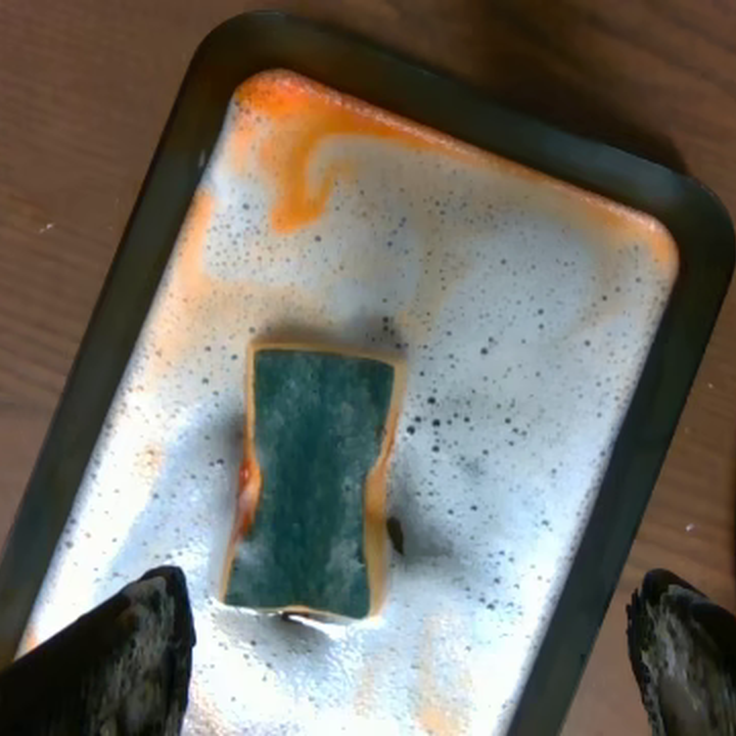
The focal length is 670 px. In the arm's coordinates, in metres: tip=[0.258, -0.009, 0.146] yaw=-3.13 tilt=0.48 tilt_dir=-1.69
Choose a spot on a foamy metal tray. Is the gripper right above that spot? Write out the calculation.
Foamy metal tray: pixel (373, 215)
Going straight down, the gripper lands at: (380, 476)
Error right in the picture: about -0.004 m
Error up in the picture: about 0.094 m
Picture right, in the arm's axes = (cos(yaw), sin(yaw)) = (cos(-3.13), sin(-3.13)) = (-1.000, -0.012)
Picture up, in the arm's axes = (-sin(yaw), cos(yaw)) = (0.012, -1.000)
Move = error right * picture right + error up * picture up = -0.004 * (-1.000, -0.012) + 0.094 * (0.012, -1.000) = (0.005, -0.094) m
Goal = tip + move = (0.258, -0.009) + (0.005, -0.094) = (0.263, -0.103) m
Length of the move = sqrt(0.005^2 + (-0.094)^2) = 0.094 m
Lined up (within 0.02 m)? 0.094 >= 0.02, so no
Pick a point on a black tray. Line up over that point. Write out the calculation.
Black tray: pixel (258, 41)
Going straight down, the gripper lands at: (380, 476)
Error right in the picture: about -0.046 m
Error up in the picture: about 0.157 m
Picture right, in the arm's axes = (cos(yaw), sin(yaw)) = (cos(-3.13), sin(-3.13)) = (-1.000, -0.012)
Picture up, in the arm's axes = (-sin(yaw), cos(yaw)) = (0.012, -1.000)
Move = error right * picture right + error up * picture up = -0.046 * (-1.000, -0.012) + 0.157 * (0.012, -1.000) = (0.048, -0.156) m
Goal = tip + move = (0.258, -0.009) + (0.048, -0.156) = (0.306, -0.165) m
Length of the move = sqrt(0.048^2 + (-0.156)^2) = 0.163 m
Lined up already (within 0.02 m)? 0.163 >= 0.02, so no
